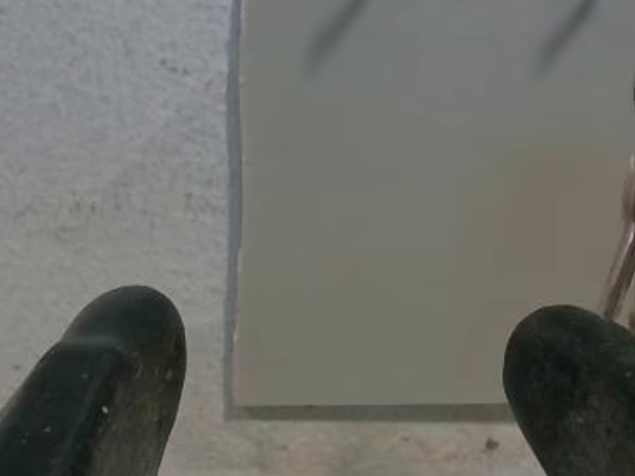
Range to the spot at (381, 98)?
20.1 cm

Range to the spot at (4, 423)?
6.5 cm

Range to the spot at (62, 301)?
21.3 cm

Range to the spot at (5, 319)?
21.3 cm

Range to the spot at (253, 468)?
24.1 cm

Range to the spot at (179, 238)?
21.0 cm

